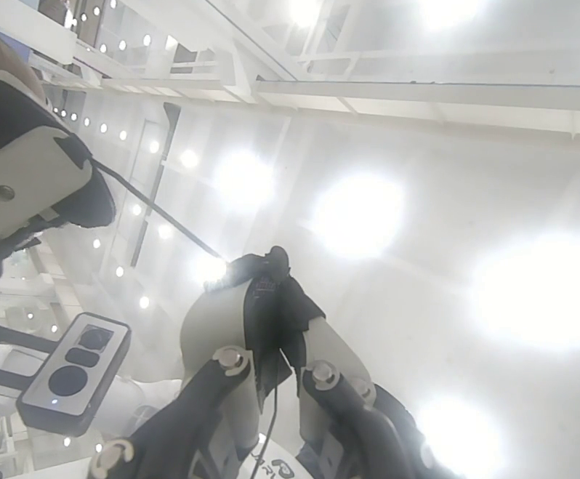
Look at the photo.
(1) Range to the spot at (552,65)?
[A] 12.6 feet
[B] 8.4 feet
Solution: [B]
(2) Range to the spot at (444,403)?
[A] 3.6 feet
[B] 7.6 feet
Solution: [B]
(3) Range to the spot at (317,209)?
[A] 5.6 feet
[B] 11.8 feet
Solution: [B]
